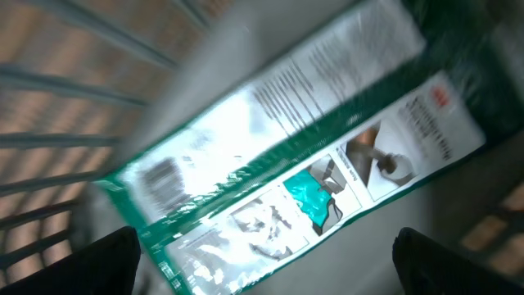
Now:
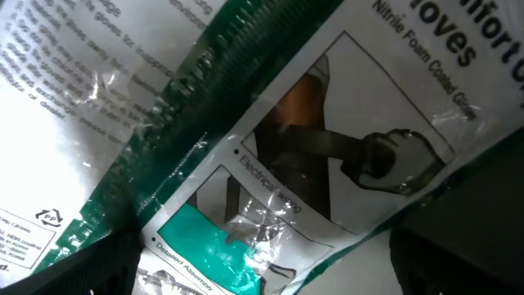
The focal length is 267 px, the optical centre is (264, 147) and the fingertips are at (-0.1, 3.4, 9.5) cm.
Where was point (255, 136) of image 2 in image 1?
[346, 144]
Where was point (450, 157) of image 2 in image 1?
[417, 173]
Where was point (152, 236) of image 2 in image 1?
[278, 184]
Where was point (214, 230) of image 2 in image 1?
[314, 184]
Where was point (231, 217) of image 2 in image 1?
[326, 178]
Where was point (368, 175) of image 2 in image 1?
[385, 171]
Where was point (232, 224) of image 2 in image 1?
[325, 181]
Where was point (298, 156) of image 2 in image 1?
[362, 155]
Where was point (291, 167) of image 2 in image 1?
[358, 159]
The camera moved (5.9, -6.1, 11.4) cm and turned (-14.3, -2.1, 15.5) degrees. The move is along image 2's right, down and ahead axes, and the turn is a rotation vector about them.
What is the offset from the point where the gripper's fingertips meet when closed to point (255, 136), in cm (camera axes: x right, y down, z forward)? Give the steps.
Match in image 1: (346, 144)
Lens distortion: small
With the camera's turn undone = (346, 144) rotated by (14.3, 2.1, -15.5) degrees = (347, 51)
Disparity in x = 347 - 255 = 92 px
Pixels from centre = 347 - 264 = 83 px
Depth = (focal length * move right - pixels from centre * move ahead) / disparity = (267 * 5.9 - 83 * 11.4) / 92 = (1575.3 - 946.2) / 92 = 629.1 / 92 = 6.8 cm
Right of the camera = (x - centre x) * depth / focal length = (255 - 264) * 6.8 / 267 = -0.2 cm
Down from the camera = (y - centre y) * depth / focal length = (136 - 147) * 6.8 / 267 = -0.3 cm
Offset = (right, down, depth) - fingertips = (-0.2, -0.3, 6.8) - (-0.1, 3.4, 9.5) = (-0.1, -3.7, -2.7) cm
Is that point where the fingertips would close? no
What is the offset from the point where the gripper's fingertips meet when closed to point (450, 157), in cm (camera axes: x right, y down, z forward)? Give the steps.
Match in image 1: (417, 173)
Lens distortion: small
With the camera's turn undone = (417, 173) rotated by (14.3, 2.1, -15.5) degrees = (427, 61)
Disparity in y = 61 - 157 = -96 px
Pixels from centre = 61 - 147 = -86 px
Depth = (focal length * move down - pixels from centre * move ahead) / disparity = (267 * (-6.1) - (-86) * 11.4) / (-96) = (-1628.7 - (-980.4)) / (-96) = -648.3 / (-96) = 6.8 cm
Right of the camera = (x - centre x) * depth / focal length = (450 - 264) * 6.8 / 267 = 4.7 cm
Down from the camera = (y - centre y) * depth / focal length = (157 - 147) * 6.8 / 267 = 0.3 cm
Offset = (right, down, depth) - fingertips = (4.7, 0.3, 6.8) - (-0.1, 3.4, 9.5) = (4.8, -3.1, -2.7) cm
Is that point where the fingertips would close? no
